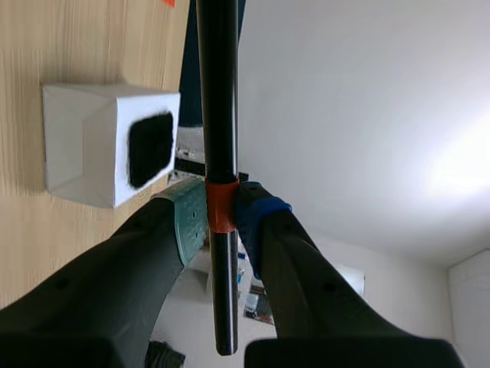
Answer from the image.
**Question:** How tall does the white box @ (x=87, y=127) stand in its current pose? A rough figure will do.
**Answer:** It stands 80 millimetres high.

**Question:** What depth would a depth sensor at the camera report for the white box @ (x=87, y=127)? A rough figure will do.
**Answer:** 282 millimetres from the camera.

